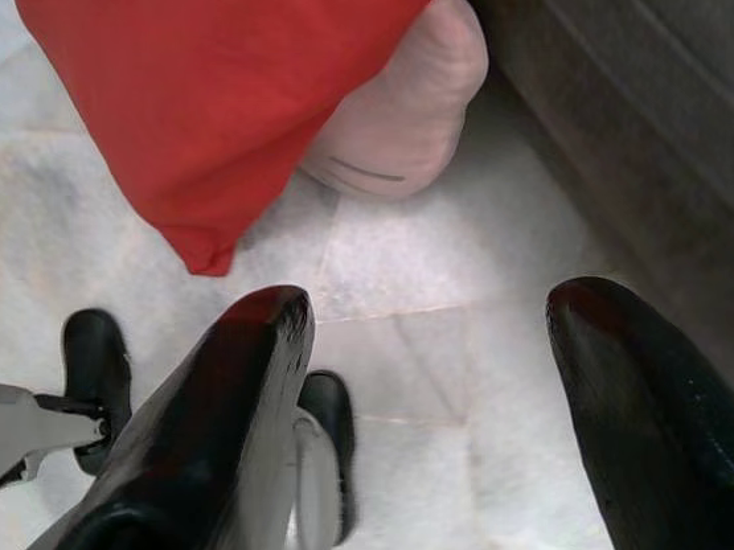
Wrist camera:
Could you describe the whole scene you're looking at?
I'm looking down at a pale tiled floor between my two black gripper fingers. A red cloth hangs at the top, partly covering a rounded pale pink object, and a dark brownish-grey surface runs along the right. At the lower left are some black and white parts that look mechanical.
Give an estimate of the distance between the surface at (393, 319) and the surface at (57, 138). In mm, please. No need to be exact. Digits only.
469
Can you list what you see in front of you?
Red cloth, pale pink rounded object, dark furniture-like surface, tiled floor, black-and-white mechanical parts, gripper fingers
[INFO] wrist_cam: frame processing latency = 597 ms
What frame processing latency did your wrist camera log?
The logged frame processing latency was 597 ms.
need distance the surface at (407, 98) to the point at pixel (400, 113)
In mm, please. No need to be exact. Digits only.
20
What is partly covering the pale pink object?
The red cloth
